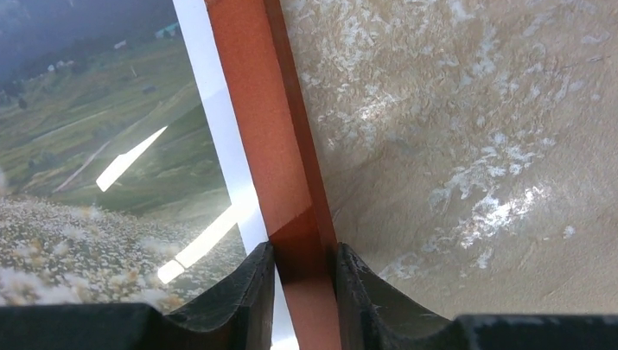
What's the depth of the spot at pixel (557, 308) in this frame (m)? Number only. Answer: 0.138
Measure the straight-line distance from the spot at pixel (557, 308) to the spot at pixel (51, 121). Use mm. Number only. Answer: 225
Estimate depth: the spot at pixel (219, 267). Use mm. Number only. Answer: 162
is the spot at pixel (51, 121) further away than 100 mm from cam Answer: yes
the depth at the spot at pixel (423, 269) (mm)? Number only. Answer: 147
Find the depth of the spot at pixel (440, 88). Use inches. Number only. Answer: 5.2
